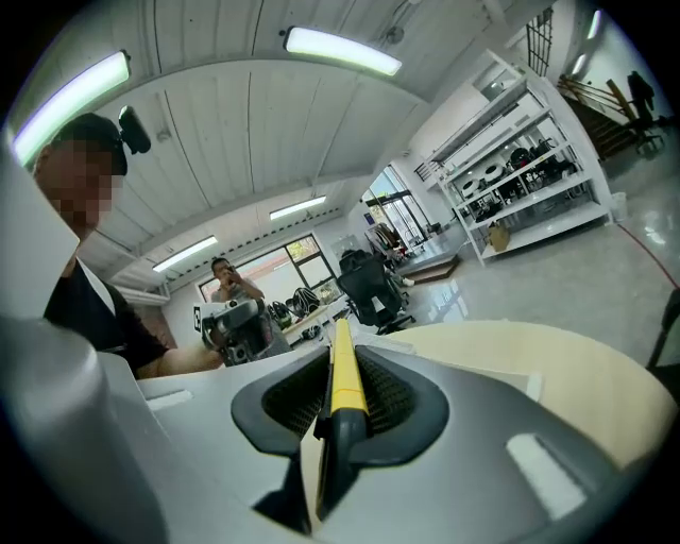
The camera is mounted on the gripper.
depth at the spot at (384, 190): 581 cm
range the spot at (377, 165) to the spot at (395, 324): 338 cm
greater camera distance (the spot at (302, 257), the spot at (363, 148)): the spot at (302, 257)
